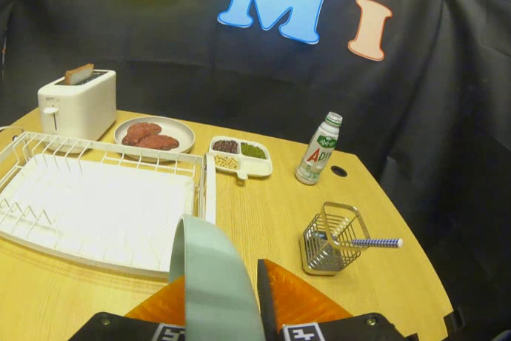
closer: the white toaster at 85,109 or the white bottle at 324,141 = white toaster
